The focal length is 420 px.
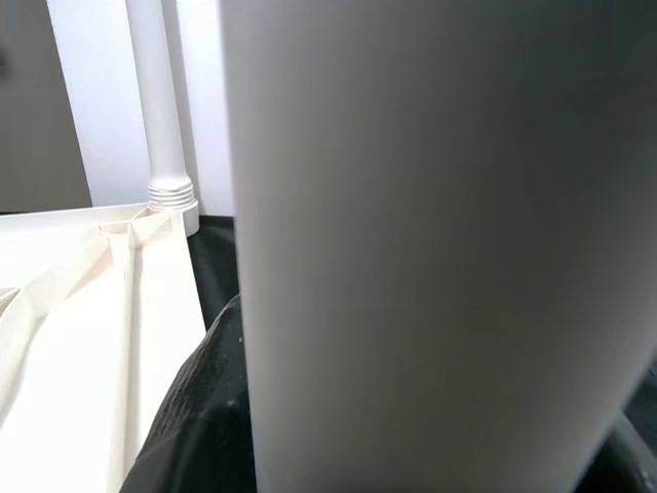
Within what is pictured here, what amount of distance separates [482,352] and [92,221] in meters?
0.530

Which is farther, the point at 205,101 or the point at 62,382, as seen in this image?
the point at 205,101

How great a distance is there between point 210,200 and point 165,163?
65mm

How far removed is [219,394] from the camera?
6.4cm

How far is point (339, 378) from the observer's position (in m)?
0.061

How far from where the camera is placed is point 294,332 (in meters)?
0.060

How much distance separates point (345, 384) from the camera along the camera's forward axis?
61mm

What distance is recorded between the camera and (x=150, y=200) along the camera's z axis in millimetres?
491

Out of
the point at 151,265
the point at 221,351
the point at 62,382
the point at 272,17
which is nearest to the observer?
the point at 272,17

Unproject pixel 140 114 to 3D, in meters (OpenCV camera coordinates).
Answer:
(-0.207, -0.138, 0.466)

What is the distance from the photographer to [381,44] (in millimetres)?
46

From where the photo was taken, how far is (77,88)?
18.08 inches

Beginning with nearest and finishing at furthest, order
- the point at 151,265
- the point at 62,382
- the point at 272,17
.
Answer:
the point at 272,17 < the point at 62,382 < the point at 151,265

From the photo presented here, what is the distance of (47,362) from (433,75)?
1.183ft

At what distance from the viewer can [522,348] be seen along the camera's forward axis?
2.21 inches

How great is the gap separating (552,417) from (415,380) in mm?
21

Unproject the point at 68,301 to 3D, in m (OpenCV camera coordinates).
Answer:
(-0.236, 0.058, 0.384)

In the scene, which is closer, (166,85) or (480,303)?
(480,303)

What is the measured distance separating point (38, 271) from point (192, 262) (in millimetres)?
143

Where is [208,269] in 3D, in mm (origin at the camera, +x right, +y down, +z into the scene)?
(-126, 33, 451)

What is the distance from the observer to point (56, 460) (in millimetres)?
228

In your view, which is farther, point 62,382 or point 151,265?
point 151,265
